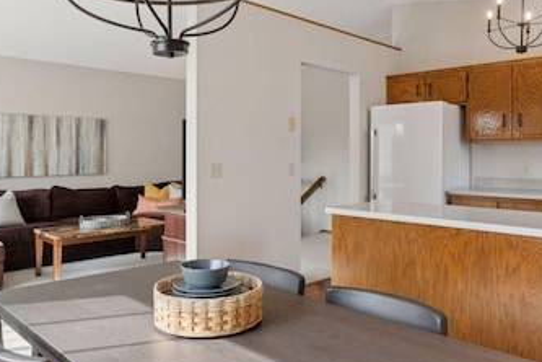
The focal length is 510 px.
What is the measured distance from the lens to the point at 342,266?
9.99ft

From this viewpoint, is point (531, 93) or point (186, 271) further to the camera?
point (531, 93)

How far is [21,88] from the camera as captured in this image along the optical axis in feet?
20.0

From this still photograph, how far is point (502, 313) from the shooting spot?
2.31 metres

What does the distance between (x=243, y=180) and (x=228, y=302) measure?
2.26 meters

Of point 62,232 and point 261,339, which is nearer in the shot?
point 261,339

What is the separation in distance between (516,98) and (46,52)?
5197 millimetres

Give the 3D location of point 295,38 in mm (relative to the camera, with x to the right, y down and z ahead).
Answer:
(204, -1162, 4057)

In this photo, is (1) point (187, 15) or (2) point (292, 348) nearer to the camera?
(2) point (292, 348)

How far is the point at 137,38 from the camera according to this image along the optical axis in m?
6.02

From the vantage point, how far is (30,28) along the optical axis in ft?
17.5

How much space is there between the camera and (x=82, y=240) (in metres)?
4.84

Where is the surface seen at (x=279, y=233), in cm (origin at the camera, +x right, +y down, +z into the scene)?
(7, 41, 397)

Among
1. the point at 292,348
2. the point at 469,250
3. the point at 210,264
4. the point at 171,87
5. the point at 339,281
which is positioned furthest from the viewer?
the point at 171,87

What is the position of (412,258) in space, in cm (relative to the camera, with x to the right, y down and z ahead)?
(75, 41, 267)

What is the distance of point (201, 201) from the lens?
133 inches

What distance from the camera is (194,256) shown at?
339 centimetres

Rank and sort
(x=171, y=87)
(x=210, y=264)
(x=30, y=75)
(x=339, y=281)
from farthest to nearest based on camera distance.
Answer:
(x=171, y=87) → (x=30, y=75) → (x=339, y=281) → (x=210, y=264)

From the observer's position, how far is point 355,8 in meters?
5.36

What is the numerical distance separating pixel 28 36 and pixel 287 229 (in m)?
3.70

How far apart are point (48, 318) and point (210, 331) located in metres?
0.56

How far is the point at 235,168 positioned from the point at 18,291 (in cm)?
190

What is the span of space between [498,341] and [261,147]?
6.82 ft
